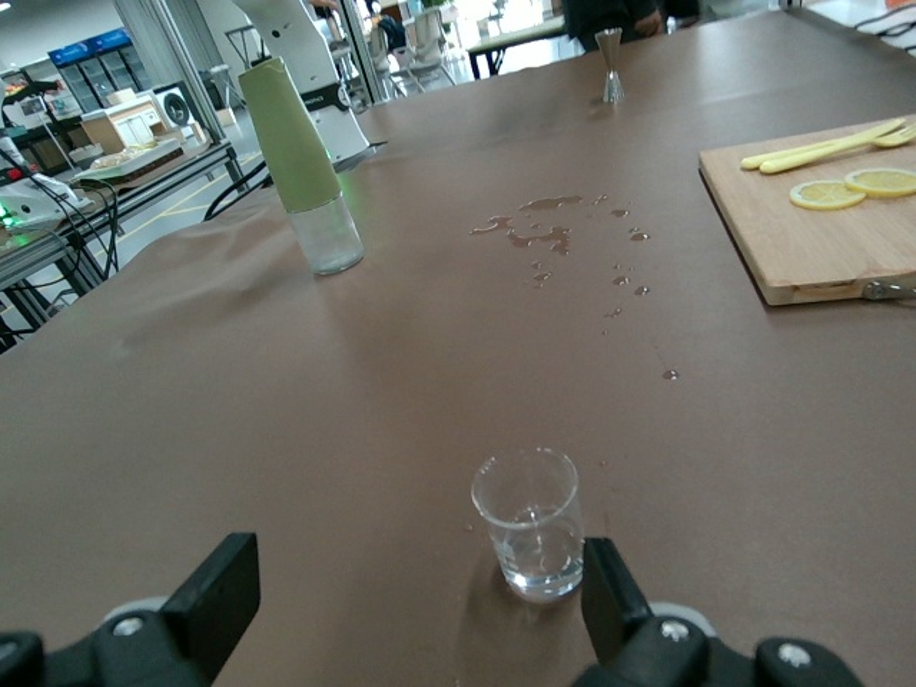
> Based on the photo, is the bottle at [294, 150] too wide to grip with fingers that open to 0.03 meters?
Yes
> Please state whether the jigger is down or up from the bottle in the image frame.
up
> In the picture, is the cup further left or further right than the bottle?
right
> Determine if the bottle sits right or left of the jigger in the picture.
left
